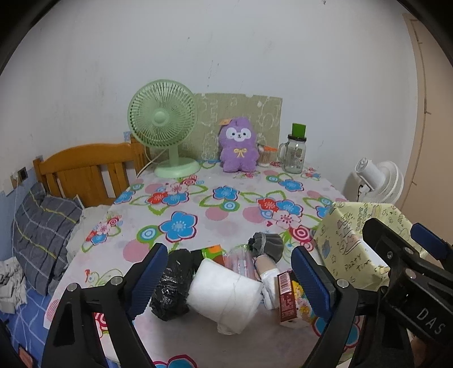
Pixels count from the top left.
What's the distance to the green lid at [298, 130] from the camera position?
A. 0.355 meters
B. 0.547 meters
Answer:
B
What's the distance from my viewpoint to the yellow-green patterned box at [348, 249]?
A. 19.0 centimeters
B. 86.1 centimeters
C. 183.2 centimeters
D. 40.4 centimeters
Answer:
A
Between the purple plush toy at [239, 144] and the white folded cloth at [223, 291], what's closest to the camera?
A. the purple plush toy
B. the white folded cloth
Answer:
B
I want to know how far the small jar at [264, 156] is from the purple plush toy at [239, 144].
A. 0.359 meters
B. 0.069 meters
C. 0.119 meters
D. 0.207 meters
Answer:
C
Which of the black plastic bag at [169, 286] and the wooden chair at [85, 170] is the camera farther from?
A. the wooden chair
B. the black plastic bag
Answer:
A
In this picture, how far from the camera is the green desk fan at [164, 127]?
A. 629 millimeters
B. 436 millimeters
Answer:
B
